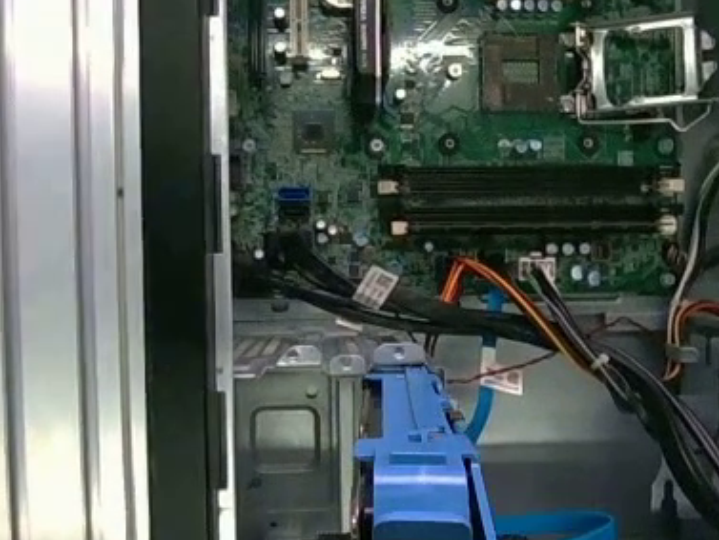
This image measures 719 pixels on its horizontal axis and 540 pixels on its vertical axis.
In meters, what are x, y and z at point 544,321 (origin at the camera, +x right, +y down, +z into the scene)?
(0.086, 0.024, 0.349)

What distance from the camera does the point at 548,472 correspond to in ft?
1.382

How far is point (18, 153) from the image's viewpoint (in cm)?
40.8

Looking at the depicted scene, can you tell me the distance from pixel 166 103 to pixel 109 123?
191 millimetres

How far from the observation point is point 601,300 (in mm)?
409

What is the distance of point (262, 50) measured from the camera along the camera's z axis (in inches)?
15.26

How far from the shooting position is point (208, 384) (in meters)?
0.241

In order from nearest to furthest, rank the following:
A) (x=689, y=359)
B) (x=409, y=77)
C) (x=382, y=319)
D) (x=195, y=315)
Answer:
(x=195, y=315), (x=382, y=319), (x=689, y=359), (x=409, y=77)

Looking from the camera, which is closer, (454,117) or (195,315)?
(195,315)

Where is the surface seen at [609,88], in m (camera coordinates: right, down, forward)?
(0.134, -0.097, 0.403)

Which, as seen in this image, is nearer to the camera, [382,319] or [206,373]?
[206,373]

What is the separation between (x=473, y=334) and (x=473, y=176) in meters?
0.090

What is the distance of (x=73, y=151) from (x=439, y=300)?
0.714 feet

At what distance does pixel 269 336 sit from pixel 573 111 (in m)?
0.199

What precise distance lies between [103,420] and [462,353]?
0.198 metres

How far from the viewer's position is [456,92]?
0.400m

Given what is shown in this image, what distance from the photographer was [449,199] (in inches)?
15.41

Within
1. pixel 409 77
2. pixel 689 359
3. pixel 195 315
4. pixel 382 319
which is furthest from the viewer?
pixel 409 77

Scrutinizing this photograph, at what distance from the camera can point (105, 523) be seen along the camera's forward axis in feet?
1.345

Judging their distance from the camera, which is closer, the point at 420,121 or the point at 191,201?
the point at 191,201

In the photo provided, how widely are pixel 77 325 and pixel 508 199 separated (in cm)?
24.0

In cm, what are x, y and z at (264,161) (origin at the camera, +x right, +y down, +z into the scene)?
(-4.9, -5.6, 39.3)

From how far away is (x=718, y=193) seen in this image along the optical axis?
415 mm
